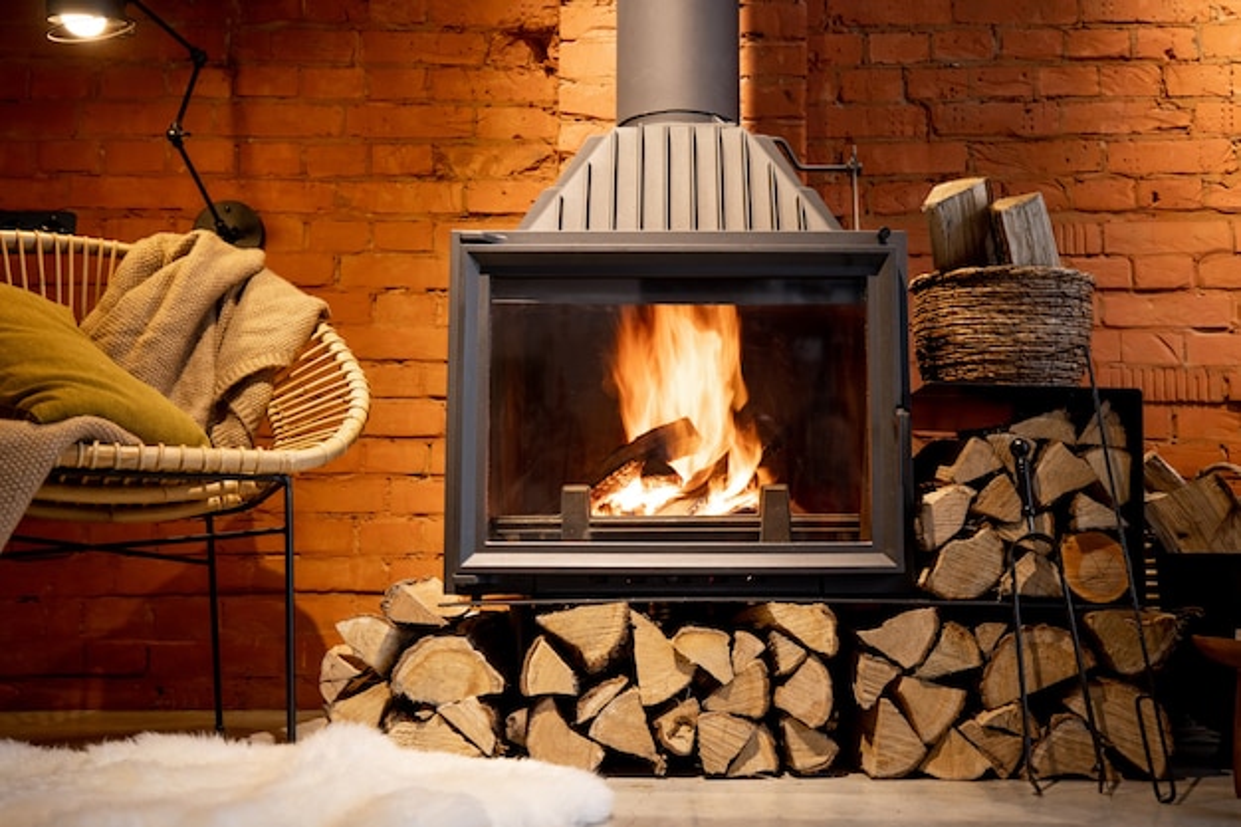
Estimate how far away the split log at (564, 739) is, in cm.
189.2
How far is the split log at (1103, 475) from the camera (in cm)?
199.7
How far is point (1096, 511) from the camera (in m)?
1.96
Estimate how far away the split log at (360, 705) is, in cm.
199.3
